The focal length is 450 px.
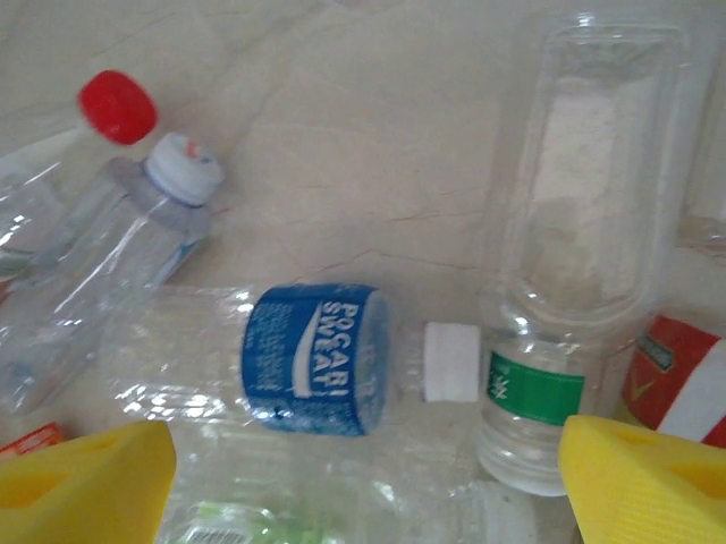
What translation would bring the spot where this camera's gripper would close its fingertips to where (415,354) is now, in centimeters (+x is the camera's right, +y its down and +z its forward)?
(2.0, -0.5, 7.6)

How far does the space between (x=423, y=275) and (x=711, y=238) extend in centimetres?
11.5

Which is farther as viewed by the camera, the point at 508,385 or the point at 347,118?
the point at 347,118

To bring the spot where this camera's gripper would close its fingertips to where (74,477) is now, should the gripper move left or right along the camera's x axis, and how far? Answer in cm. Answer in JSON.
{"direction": "left", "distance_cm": 4.4}

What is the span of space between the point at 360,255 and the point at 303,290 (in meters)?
0.05

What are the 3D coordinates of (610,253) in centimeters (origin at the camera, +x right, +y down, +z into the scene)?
(10.6, -0.8, 18.5)

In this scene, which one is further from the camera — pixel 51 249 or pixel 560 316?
pixel 51 249

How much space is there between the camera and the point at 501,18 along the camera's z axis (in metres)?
0.19

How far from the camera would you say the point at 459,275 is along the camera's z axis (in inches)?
8.03

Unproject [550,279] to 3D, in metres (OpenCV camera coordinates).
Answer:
(0.084, 0.003, 0.193)

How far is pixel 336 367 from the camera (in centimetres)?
15.8

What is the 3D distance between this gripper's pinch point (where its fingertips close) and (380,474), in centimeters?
14.6

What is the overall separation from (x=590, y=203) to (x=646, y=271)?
36mm

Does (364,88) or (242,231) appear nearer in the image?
(364,88)

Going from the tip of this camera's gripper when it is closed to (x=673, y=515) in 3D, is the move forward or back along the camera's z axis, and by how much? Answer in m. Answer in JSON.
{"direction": "back", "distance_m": 0.031}

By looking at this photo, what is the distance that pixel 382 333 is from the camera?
0.18 m

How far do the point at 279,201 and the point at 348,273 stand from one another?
2.04 inches

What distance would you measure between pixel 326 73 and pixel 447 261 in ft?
0.35

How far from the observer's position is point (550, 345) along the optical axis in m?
0.16

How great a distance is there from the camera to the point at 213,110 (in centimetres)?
23.4

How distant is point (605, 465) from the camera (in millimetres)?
77

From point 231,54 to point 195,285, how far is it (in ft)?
0.40

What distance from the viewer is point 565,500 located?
0.20m

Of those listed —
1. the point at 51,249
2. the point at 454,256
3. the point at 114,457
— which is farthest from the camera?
the point at 51,249

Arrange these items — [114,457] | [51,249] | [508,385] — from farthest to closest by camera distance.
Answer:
[51,249] → [508,385] → [114,457]

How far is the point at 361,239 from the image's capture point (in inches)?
8.52

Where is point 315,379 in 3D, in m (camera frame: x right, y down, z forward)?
(-0.015, 0.038, 0.159)
